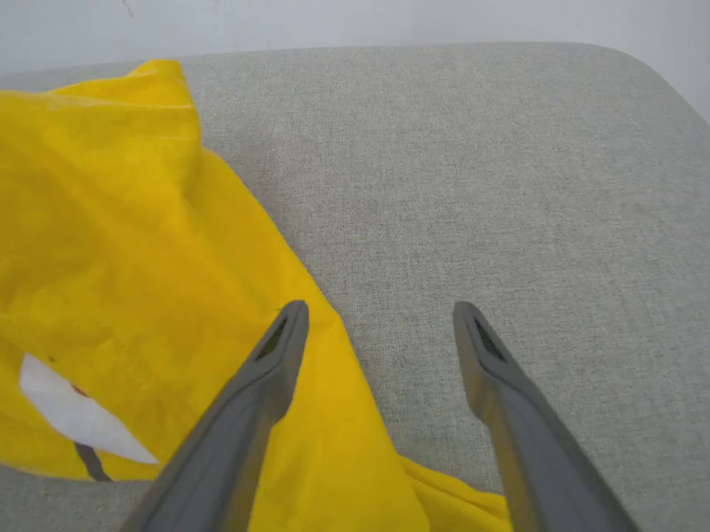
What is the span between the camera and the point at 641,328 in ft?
0.544

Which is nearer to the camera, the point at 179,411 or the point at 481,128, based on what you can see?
the point at 179,411

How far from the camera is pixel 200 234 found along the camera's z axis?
149mm

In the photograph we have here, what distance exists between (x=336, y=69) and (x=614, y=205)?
9.27 inches

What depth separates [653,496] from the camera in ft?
0.430

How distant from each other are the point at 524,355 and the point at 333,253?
105mm

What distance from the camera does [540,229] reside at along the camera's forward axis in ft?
0.649

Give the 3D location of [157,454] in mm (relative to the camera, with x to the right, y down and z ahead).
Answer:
(-70, 67, 133)

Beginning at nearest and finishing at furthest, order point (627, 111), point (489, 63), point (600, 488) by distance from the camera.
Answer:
point (600, 488), point (627, 111), point (489, 63)

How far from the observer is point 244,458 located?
0.215 ft

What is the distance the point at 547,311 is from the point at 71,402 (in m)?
0.197

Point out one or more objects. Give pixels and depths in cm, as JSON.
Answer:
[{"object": "garment", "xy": [95, 243], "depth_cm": 13.5}]

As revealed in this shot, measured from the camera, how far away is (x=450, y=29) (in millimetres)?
450

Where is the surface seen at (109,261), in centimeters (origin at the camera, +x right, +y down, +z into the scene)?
(-8.8, -0.2, 13.6)

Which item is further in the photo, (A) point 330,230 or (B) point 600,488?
(A) point 330,230

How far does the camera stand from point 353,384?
0.153m

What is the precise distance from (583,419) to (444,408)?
0.059 m

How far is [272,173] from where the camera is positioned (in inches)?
8.91
